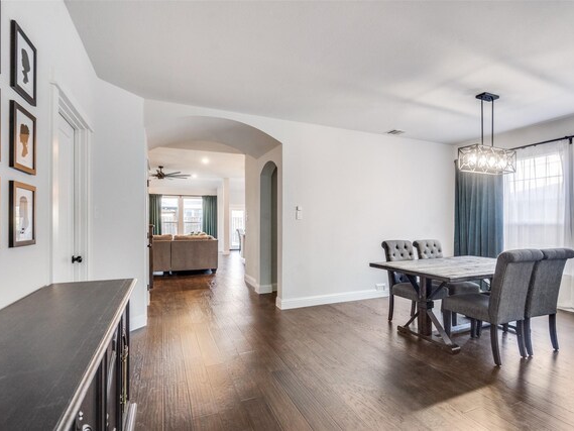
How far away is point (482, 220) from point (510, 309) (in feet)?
8.93

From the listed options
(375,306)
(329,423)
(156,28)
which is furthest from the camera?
(375,306)

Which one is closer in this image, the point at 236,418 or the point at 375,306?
the point at 236,418

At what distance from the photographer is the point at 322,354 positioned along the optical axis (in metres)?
2.72

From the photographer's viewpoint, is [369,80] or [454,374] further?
[369,80]

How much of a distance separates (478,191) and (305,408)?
4.48m

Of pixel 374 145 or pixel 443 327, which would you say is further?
pixel 374 145

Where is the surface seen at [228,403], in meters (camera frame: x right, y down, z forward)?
(-0.38, 1.24, 2.03)

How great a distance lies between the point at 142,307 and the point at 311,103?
3009 millimetres

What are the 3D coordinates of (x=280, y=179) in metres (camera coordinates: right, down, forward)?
(-0.08, -0.50, 4.20)

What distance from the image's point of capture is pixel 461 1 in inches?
71.6

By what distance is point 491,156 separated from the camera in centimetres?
308

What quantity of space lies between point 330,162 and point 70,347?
3.97 metres

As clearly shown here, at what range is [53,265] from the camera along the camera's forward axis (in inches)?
69.5

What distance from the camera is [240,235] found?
10227 millimetres

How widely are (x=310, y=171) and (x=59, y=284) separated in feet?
10.5

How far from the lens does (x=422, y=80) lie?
2878 mm

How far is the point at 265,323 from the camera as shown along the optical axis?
3.53m

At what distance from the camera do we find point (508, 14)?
1.92 m

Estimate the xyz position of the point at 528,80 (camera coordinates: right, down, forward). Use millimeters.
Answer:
(2305, -1291, 2822)

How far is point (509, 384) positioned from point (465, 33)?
2565 millimetres

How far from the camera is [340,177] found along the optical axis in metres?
4.52

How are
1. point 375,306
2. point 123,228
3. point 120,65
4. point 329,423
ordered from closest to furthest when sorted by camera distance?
point 329,423, point 120,65, point 123,228, point 375,306
